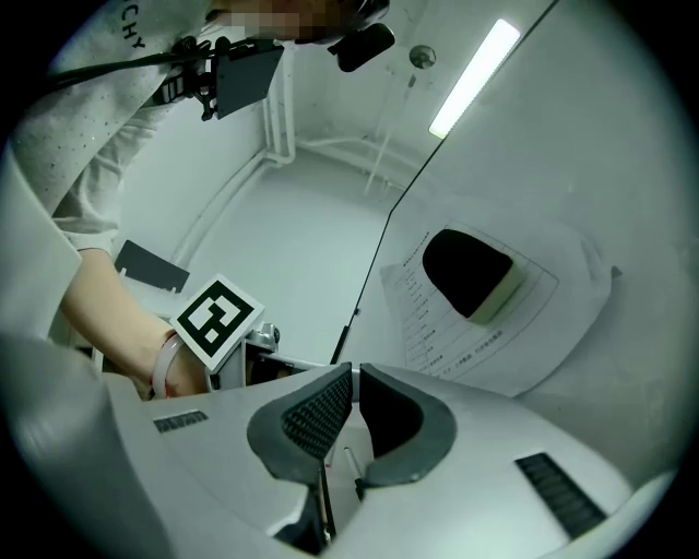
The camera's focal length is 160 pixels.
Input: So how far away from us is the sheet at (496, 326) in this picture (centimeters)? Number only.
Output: 10
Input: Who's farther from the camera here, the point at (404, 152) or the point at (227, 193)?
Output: point at (404, 152)
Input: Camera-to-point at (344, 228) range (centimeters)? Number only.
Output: 203
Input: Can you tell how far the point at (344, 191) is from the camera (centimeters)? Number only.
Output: 218
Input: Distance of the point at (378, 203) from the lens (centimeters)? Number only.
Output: 224
